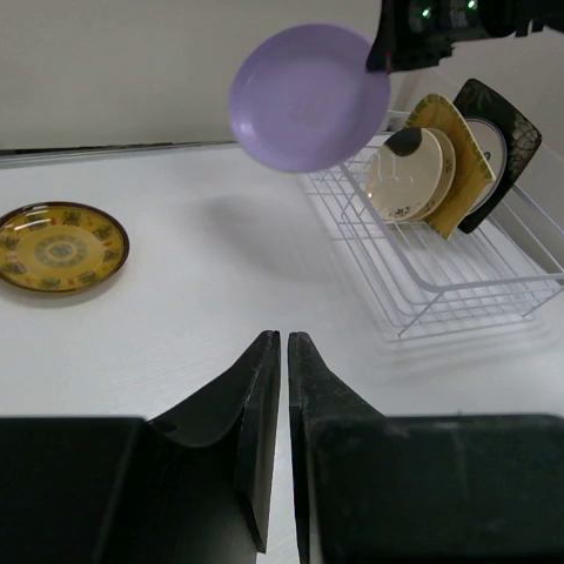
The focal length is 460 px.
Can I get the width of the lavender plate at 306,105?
17.0 centimetres

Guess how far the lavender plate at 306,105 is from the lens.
54.1 centimetres

